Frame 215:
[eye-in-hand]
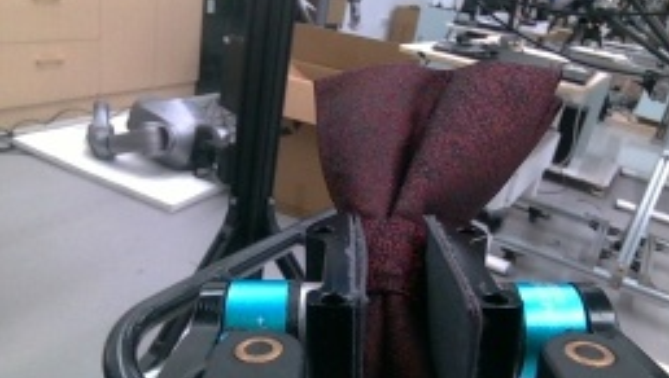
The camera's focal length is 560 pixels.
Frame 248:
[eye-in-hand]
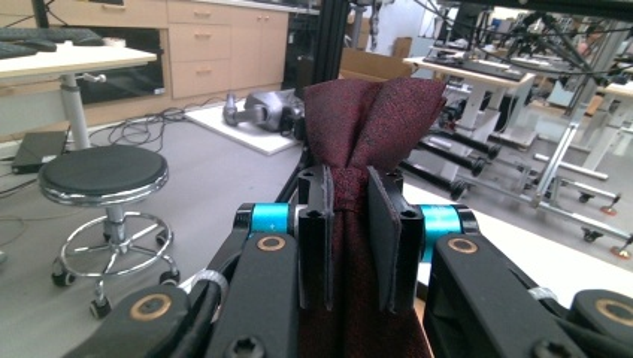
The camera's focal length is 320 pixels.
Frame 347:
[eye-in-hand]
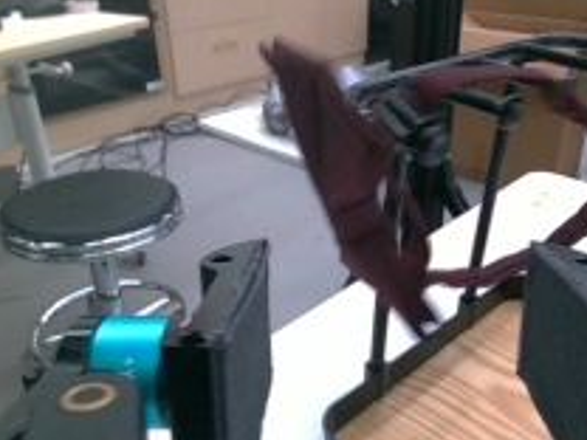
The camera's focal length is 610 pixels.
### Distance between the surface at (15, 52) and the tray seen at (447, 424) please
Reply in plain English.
The 3D distance between the surface at (15, 52) and the tray seen at (447, 424) comes to 120 centimeters.

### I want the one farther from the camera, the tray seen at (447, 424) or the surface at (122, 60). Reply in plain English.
Out of the tray seen at (447, 424) and the surface at (122, 60), the one further from the camera is the surface at (122, 60).

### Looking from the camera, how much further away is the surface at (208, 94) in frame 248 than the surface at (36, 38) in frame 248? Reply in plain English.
Subtracting the depth of the surface at (36, 38) in frame 248 from that of the surface at (208, 94) in frame 248 gives 154 centimeters.

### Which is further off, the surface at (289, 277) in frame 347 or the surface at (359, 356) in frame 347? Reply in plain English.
Ranking the surface at (289, 277) in frame 347 and the surface at (359, 356) in frame 347 by depth, the farther comes out as the surface at (289, 277) in frame 347.

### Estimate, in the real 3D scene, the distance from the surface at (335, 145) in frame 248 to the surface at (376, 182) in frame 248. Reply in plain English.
The Euclidean distance from the surface at (335, 145) in frame 248 to the surface at (376, 182) in frame 248 measures 4 centimeters.

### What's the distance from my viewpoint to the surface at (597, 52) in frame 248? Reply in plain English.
The distance between the lens and the surface at (597, 52) in frame 248 is 166 centimeters.

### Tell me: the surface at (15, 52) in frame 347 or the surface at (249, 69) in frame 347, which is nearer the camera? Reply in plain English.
Of the surface at (15, 52) in frame 347 and the surface at (249, 69) in frame 347, the shallower in depth is the surface at (15, 52) in frame 347.

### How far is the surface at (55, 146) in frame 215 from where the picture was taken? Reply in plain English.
The camera is separated from the surface at (55, 146) in frame 215 by 231 centimeters.

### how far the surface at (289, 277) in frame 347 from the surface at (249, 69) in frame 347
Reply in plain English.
Between the surface at (289, 277) in frame 347 and the surface at (249, 69) in frame 347, the distance is 161 centimeters.

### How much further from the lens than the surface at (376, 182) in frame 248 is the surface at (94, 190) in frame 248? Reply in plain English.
The front-to-back separation from the surface at (376, 182) in frame 248 back to the surface at (94, 190) in frame 248 is 70 centimeters.

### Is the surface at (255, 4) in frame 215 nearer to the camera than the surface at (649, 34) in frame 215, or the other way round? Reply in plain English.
Checking the surface at (649, 34) in frame 215 against the surface at (255, 4) in frame 215, the one with less depth is the surface at (255, 4) in frame 215.

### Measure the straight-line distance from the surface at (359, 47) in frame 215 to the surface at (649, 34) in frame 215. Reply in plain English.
distance from the surface at (359, 47) in frame 215 to the surface at (649, 34) in frame 215 is roughly 98 centimeters

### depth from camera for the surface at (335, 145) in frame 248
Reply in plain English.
The camera is separated from the surface at (335, 145) in frame 248 by 13 centimeters.

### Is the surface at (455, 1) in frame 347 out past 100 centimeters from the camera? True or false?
true

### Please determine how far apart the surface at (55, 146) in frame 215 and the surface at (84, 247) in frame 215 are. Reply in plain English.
The real-world distance between the surface at (55, 146) in frame 215 and the surface at (84, 247) in frame 215 is approximately 81 centimeters.

